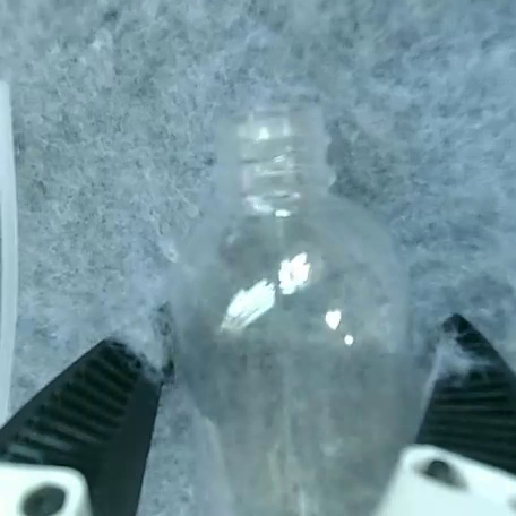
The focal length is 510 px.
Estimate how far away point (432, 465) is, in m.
0.075
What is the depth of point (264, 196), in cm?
10.4
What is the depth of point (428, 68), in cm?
9.7
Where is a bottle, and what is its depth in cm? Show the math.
Pixel: (295, 369)
Endpoints: (177, 328), (406, 301)
Apparent span = sqrt((406 - 177)^2 + (328 - 301)^2) = 231 px
Physical span: about 4.9 cm
Depth = focal length * physical span / apparent span = 510 * 4.9 / 231 = 10.8 cm
